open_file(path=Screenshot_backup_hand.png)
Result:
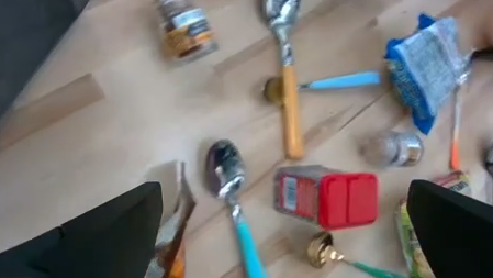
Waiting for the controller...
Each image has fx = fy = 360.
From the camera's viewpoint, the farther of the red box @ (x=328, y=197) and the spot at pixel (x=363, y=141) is the spot at pixel (x=363, y=141).
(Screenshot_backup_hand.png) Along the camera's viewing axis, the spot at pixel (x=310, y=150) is 39 centimeters out.
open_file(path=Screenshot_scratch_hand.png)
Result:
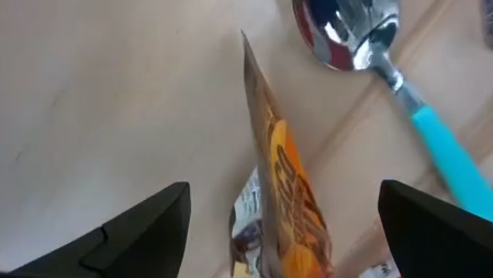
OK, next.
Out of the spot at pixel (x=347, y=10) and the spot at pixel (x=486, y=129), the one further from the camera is the spot at pixel (x=486, y=129).
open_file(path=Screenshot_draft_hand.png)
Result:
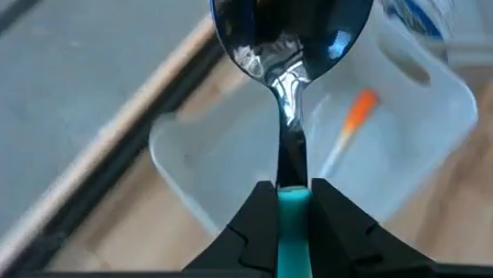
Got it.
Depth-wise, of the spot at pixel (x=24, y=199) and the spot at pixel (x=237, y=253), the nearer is the spot at pixel (x=237, y=253).
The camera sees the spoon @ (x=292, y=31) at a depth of 9 centimeters.
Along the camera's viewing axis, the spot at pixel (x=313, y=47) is 9 centimeters out.
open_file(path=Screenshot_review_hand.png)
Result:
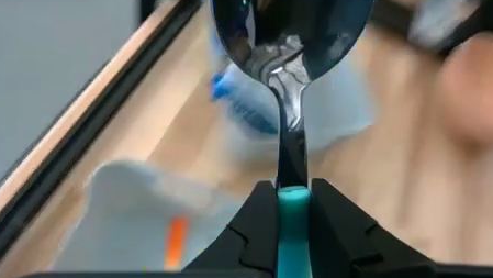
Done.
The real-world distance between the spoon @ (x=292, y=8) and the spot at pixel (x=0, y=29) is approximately 160 centimeters.
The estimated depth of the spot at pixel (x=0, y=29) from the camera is 133 centimeters.
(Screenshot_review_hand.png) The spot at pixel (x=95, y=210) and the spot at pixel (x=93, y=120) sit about 9 centimeters from each other.
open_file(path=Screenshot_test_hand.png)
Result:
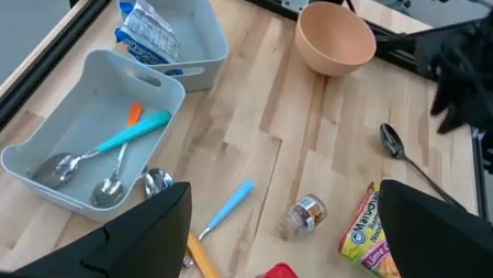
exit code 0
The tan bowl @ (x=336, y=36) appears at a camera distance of 67 centimeters.
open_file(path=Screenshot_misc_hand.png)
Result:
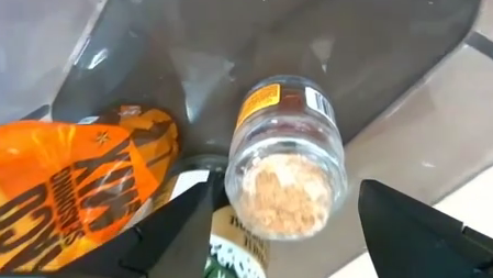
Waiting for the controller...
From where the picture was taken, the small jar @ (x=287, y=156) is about 10 centimeters away.
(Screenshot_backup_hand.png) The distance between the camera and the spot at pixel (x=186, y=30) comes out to 28 centimeters.
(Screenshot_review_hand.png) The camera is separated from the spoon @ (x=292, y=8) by 9 centimeters.
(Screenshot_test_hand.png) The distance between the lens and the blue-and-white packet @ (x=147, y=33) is 50 centimeters.
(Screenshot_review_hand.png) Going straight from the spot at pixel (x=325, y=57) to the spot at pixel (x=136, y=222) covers 28 centimeters.
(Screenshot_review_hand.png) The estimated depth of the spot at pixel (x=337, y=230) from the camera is 7 centimeters.
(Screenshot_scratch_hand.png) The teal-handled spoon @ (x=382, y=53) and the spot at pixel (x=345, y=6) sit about 3 centimeters from each other.
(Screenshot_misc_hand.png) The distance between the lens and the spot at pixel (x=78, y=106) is 17 centimeters.
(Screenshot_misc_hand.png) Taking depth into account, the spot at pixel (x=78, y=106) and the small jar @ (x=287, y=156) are 12 centimeters apart.
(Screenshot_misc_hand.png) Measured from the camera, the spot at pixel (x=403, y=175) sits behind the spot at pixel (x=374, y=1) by 4 centimeters.
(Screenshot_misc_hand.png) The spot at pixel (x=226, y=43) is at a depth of 15 centimeters.
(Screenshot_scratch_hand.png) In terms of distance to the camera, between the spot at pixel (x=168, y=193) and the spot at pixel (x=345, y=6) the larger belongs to the spot at pixel (x=345, y=6).
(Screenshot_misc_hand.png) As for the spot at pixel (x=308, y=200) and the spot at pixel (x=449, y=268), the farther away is the spot at pixel (x=308, y=200).
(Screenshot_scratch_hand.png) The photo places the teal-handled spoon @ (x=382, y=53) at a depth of 14 centimeters.
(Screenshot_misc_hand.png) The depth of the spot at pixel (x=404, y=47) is 14 centimeters.
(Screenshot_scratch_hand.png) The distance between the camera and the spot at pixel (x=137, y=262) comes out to 7 centimeters.
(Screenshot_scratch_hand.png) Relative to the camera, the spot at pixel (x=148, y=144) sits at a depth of 15 centimeters.
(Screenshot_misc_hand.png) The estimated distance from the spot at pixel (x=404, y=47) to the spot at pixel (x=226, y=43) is 7 centimeters.
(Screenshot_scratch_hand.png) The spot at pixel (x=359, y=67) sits 14 centimeters from the camera.
